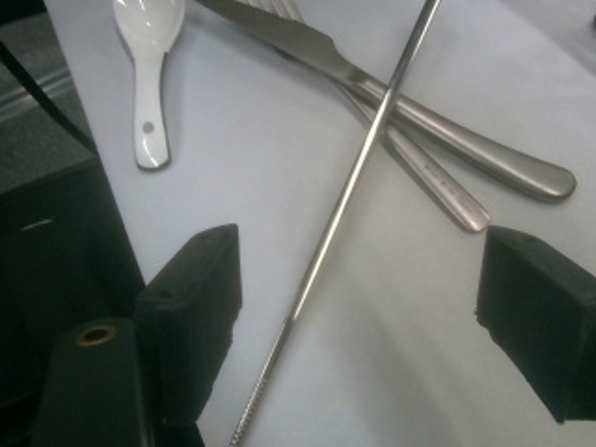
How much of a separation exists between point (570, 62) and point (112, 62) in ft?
0.83

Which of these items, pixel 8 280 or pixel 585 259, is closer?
pixel 585 259

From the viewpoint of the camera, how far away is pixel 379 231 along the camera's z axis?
17.7 cm

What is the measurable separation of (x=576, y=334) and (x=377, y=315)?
0.10 m

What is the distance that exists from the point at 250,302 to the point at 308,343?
0.098ft

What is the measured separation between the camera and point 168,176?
8.01 inches

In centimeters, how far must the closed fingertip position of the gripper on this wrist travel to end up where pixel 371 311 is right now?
6.0

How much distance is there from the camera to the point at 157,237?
190 millimetres

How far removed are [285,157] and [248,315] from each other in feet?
0.26

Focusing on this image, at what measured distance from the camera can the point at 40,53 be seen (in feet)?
4.04

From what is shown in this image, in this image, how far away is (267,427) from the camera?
0.493 feet

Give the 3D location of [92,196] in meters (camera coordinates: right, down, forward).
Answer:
(-0.180, -0.024, 0.366)

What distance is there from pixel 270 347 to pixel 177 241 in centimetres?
6.5

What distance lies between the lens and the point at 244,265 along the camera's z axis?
0.18 meters

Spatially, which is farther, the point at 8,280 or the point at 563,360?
the point at 8,280

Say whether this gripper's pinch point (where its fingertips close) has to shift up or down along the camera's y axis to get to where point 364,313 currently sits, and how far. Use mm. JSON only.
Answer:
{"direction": "down", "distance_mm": 30}

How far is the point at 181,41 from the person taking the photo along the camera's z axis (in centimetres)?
24.2

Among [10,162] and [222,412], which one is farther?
[10,162]

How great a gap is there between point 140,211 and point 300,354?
102 mm

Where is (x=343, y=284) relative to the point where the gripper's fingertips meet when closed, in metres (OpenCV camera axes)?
(0.003, 0.019, 0.057)

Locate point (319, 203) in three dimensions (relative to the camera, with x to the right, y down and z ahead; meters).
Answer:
(0.010, -0.009, 0.186)

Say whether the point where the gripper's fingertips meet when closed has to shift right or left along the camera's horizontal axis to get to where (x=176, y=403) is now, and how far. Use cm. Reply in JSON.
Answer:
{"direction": "left", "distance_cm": 3.7}

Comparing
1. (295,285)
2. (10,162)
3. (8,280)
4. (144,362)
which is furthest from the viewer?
(10,162)

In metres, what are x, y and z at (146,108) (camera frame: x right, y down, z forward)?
(-0.077, -0.059, 0.212)

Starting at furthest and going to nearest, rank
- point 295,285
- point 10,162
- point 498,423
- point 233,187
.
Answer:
point 10,162, point 233,187, point 295,285, point 498,423

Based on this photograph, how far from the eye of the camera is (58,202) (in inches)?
14.56

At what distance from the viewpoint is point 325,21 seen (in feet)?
0.77
